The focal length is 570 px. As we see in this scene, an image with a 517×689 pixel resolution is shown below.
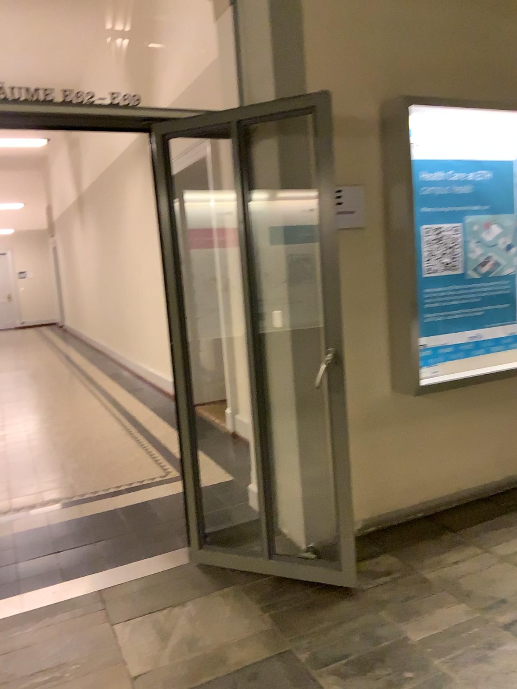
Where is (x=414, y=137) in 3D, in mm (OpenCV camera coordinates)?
(806, -1023, 2934)

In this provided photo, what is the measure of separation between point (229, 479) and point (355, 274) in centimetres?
162

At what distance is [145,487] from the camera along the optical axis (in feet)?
12.7

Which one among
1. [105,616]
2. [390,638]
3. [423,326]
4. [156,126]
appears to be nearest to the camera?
[390,638]

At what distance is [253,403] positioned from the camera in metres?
2.53

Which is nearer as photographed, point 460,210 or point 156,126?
point 156,126

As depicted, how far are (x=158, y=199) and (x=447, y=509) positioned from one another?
2.32m

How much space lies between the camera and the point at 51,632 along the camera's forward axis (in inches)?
92.2

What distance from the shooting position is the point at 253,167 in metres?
2.81

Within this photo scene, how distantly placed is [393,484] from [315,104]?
2010 millimetres

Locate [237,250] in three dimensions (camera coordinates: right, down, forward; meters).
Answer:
(-0.09, -0.37, 2.45)

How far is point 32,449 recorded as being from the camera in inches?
187

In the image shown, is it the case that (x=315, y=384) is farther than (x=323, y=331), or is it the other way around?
(x=315, y=384)

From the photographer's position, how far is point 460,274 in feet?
10.4

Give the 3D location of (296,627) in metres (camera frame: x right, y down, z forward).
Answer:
(0.15, 1.15, 2.28)

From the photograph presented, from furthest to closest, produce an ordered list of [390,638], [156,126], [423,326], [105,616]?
[423,326]
[156,126]
[105,616]
[390,638]

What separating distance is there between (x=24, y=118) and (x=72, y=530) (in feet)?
7.24

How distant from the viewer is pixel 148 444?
478 cm

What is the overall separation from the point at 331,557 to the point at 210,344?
2.40 m

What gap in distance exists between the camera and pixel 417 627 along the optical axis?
224cm

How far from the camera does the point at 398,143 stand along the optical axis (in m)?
2.86

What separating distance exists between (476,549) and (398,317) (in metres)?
1.20

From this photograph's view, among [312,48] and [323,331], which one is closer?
[323,331]
